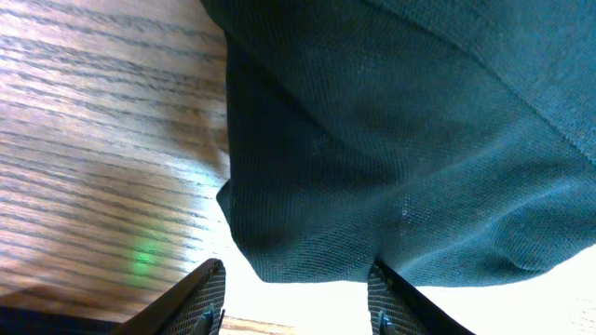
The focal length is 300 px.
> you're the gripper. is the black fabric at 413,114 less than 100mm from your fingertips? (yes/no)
yes
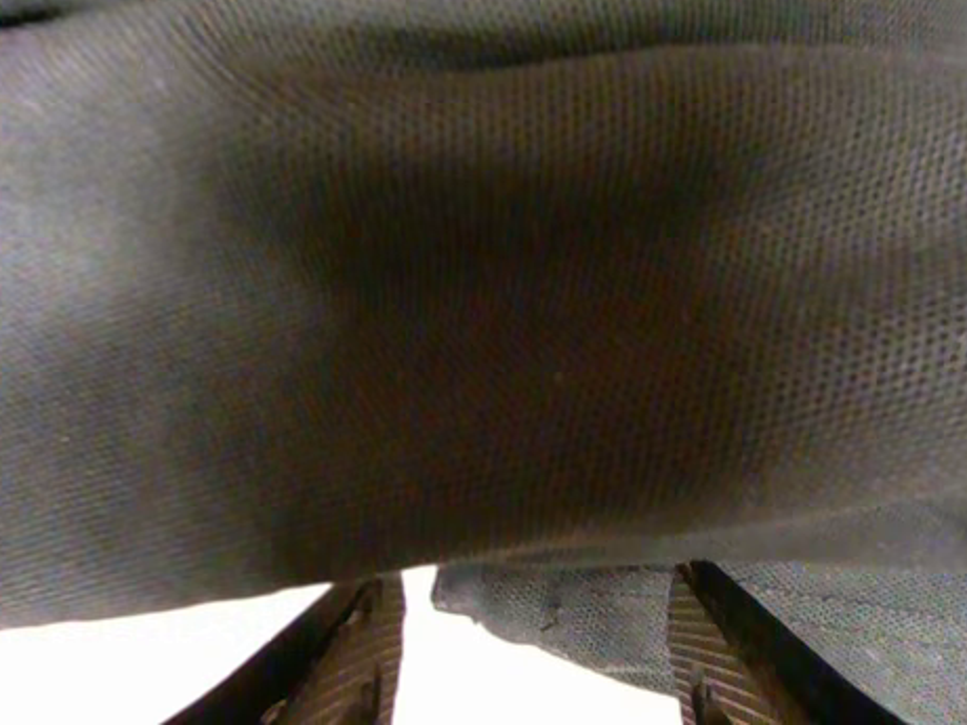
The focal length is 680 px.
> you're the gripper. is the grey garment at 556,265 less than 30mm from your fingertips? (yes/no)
no
